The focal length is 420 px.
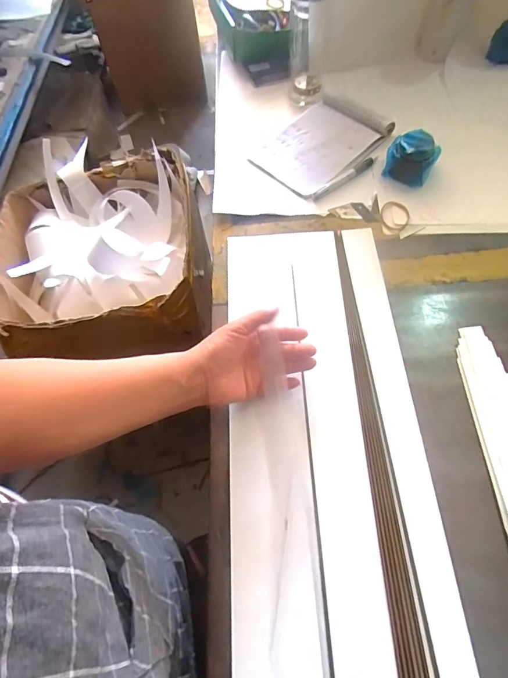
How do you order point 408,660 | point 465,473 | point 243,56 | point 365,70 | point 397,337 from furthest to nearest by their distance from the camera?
point 243,56
point 365,70
point 397,337
point 465,473
point 408,660

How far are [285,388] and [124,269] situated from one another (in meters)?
0.671

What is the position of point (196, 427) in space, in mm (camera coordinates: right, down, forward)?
(-165, 252, 1188)

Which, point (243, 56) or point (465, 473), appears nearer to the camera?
point (465, 473)

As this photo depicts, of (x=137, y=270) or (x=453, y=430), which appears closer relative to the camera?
(x=453, y=430)

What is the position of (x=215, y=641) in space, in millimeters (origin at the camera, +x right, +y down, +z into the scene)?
(-35, 280, 384)

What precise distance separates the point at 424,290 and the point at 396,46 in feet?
1.613

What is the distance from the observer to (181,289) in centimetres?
85.0

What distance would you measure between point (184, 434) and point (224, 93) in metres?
0.852

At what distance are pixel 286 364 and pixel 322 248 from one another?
20.2 cm

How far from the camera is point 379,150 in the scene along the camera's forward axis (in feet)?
2.190

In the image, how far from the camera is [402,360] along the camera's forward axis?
0.498m

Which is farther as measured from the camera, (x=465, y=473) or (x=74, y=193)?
(x=74, y=193)

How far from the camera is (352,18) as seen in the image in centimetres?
65.2

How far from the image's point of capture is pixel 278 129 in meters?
0.703

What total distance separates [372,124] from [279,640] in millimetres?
708

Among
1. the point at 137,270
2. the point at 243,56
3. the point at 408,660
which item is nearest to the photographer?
the point at 408,660

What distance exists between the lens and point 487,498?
16.23 inches

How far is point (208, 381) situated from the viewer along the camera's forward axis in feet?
1.370

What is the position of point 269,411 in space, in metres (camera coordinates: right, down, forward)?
(0.018, 0.081, 0.468)

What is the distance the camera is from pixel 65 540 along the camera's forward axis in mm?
202

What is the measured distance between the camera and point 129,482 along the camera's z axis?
3.921 ft

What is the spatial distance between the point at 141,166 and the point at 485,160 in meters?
0.848
